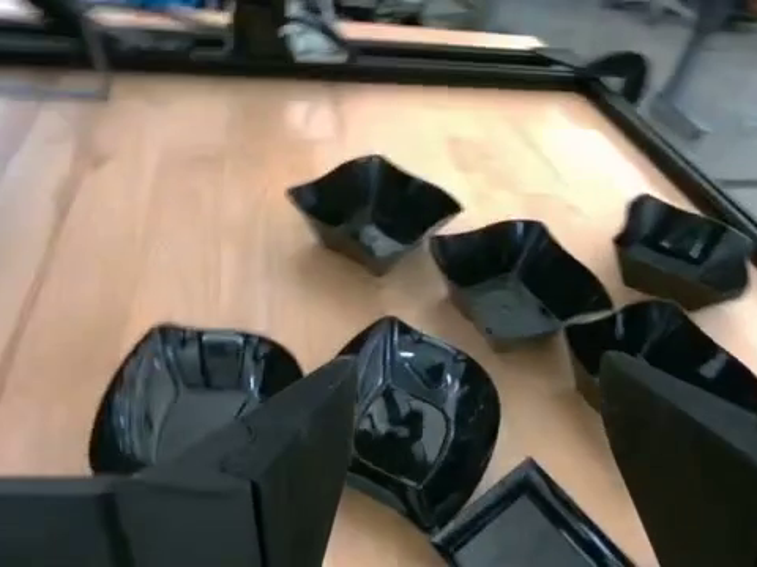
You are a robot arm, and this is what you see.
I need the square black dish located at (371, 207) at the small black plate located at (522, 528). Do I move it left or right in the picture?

Right.

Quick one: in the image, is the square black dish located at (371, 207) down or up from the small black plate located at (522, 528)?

Up.

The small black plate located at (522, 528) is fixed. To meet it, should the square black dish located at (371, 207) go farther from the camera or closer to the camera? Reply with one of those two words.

Closer.

